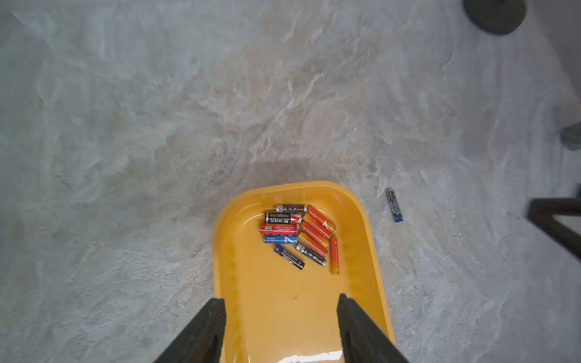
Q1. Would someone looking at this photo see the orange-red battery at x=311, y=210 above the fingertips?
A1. Yep.

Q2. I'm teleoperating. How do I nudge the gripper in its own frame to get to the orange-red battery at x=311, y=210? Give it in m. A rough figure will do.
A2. 0.04 right, 0.06 down, 0.16 forward

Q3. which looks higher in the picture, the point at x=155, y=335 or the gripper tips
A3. The gripper tips.

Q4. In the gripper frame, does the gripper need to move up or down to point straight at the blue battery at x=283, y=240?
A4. down

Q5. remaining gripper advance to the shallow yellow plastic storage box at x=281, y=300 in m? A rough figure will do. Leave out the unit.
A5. 0.10

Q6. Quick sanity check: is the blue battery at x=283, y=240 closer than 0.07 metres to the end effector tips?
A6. Nope.

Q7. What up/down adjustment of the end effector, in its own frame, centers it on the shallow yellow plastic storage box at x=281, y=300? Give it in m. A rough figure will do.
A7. 0.14 down

